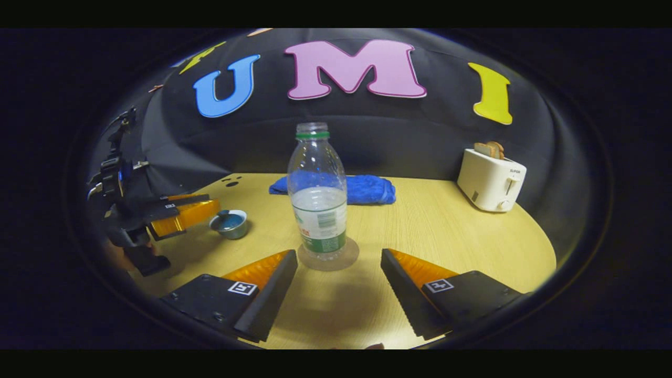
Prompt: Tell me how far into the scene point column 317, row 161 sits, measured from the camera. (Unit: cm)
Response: about 14.9 centimeters

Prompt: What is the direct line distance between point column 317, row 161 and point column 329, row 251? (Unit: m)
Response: about 0.136 meters

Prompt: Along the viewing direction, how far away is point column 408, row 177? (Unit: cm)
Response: about 53.7 centimeters

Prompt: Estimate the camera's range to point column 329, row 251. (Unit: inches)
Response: about 8.2 inches

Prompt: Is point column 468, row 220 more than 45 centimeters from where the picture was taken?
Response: no

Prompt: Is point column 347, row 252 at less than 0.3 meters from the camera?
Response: yes

